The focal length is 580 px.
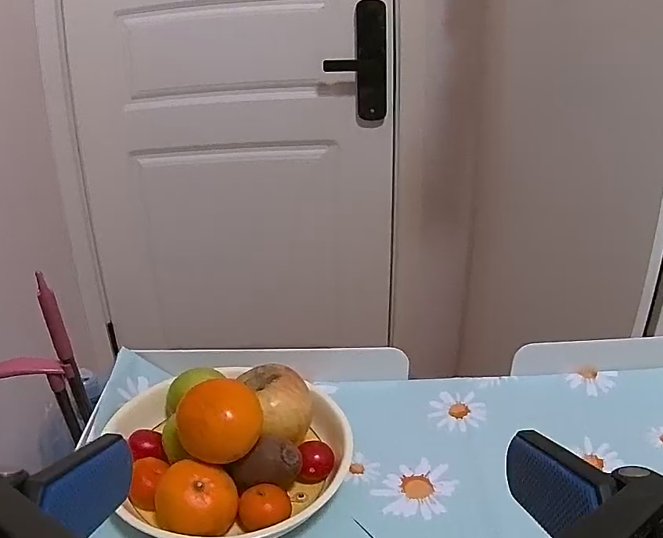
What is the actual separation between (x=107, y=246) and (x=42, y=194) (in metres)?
0.23

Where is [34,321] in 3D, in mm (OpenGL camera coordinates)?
(-672, -113, -1204)

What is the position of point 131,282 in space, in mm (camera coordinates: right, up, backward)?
(-521, -32, -1469)

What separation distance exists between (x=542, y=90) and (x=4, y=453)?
1.22 meters

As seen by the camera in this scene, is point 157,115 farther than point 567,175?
Yes

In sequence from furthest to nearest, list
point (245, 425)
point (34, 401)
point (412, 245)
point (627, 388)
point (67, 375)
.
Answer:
point (412, 245) > point (34, 401) > point (67, 375) > point (627, 388) > point (245, 425)

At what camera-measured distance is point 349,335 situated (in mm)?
1552

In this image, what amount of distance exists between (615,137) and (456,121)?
684 millimetres

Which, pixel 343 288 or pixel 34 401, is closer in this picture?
pixel 34 401

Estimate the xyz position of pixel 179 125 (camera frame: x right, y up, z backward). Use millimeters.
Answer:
(-350, 336, -1302)

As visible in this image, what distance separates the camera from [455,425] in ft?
1.62

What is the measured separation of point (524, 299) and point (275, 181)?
0.64 meters

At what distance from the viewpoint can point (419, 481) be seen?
43.4 centimetres

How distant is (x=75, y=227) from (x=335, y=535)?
1.23m

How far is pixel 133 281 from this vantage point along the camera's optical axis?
1.47 metres

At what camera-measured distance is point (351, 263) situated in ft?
4.78

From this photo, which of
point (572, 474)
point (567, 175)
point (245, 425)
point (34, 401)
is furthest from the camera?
point (34, 401)

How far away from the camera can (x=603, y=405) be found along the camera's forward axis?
1.657 ft

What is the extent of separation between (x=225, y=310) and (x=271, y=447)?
1143 mm

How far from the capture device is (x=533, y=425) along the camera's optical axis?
0.49 metres

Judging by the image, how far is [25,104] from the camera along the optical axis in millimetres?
1149

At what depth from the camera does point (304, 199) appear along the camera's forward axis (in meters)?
1.38

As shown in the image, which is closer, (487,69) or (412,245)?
(487,69)
